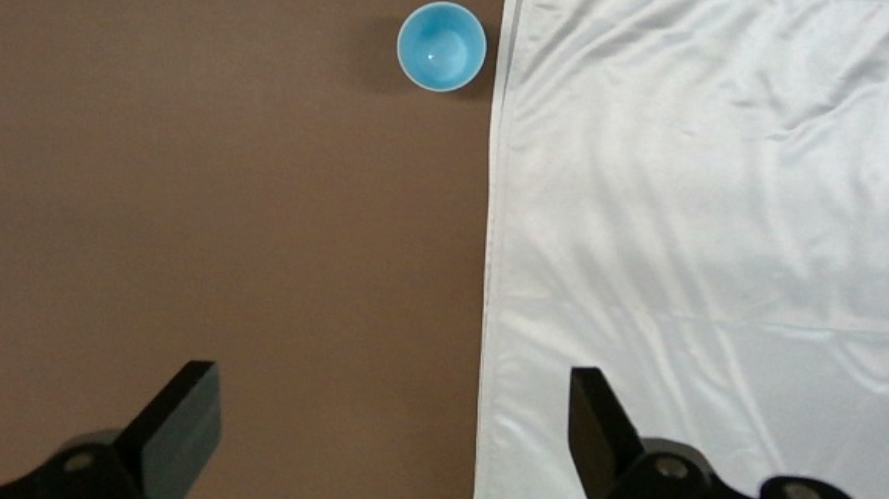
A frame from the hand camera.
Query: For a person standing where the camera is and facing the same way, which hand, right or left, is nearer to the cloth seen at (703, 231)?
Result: right
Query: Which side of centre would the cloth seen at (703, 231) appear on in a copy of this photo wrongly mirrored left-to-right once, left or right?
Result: left
